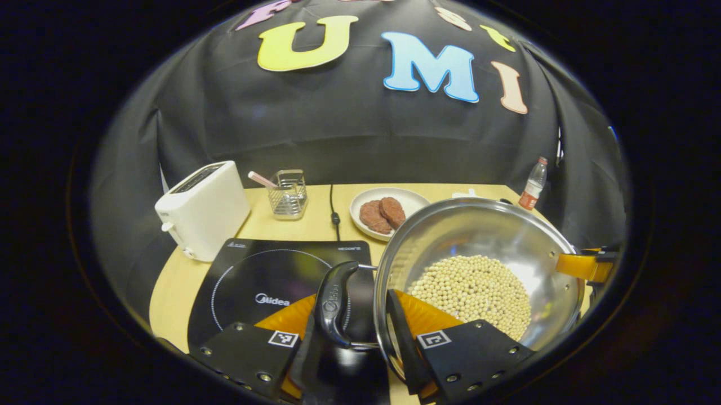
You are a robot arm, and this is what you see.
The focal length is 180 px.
Query: The spot at (259, 284) closer than the spot at (347, 79)?
Result: Yes
Query: The spot at (284, 244) closer than the spot at (484, 175)?
Result: Yes
Query: The spot at (338, 288) closer than the spot at (215, 261)?
Result: Yes
Query: Is the spot at (419, 128) less than 30 centimeters from the camera?
Result: No
Query: The spot at (284, 244) from the spot at (259, 284), distance? Answer in centimetres. Leave out the unit.
Result: 9.1
